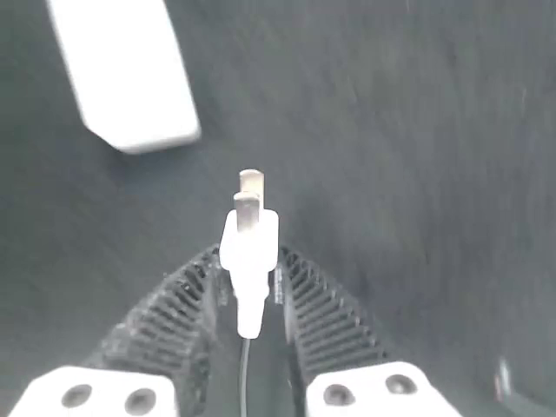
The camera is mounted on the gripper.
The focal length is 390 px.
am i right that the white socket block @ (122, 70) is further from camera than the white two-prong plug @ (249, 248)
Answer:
yes
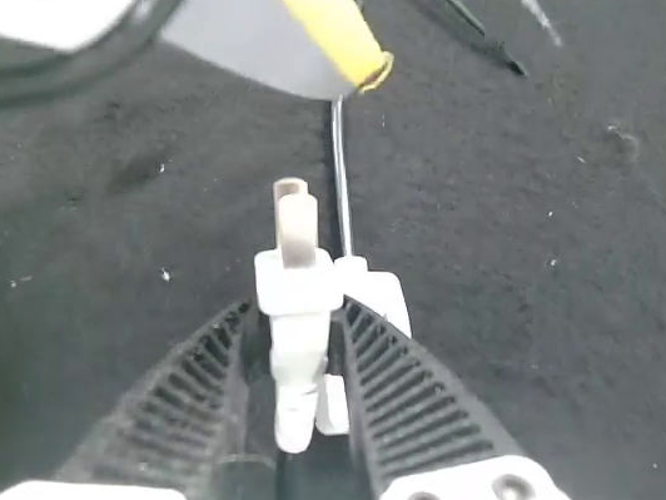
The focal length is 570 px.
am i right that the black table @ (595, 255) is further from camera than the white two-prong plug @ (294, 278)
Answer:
yes
